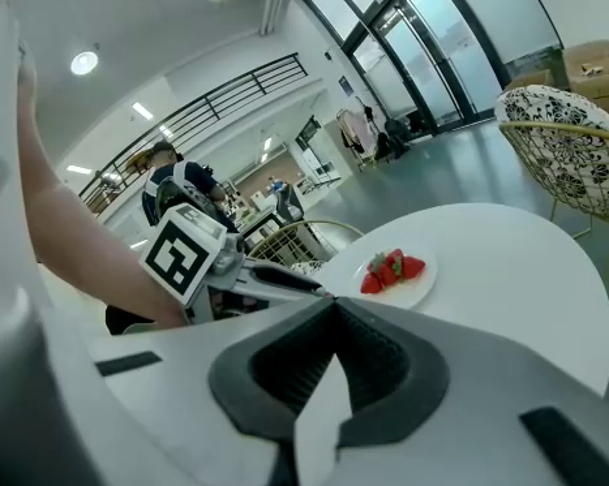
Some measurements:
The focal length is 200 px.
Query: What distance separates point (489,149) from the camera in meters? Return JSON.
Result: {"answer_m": 1.47}
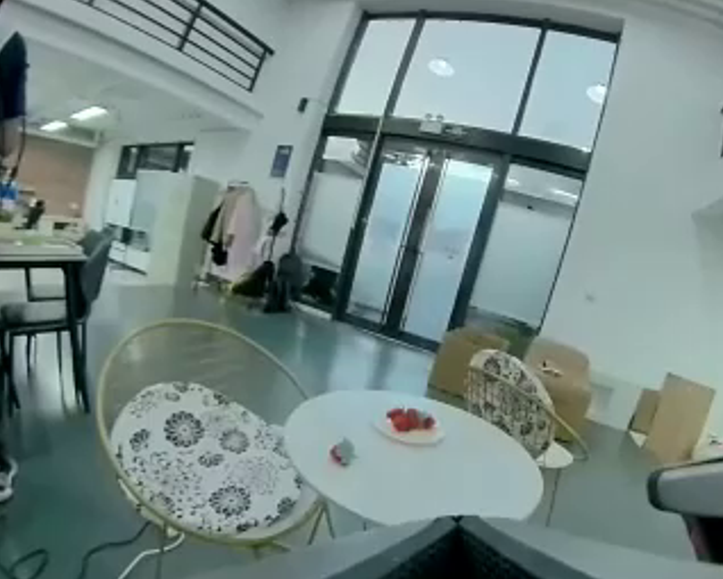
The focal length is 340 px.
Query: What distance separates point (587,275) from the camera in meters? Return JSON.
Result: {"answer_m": 3.02}
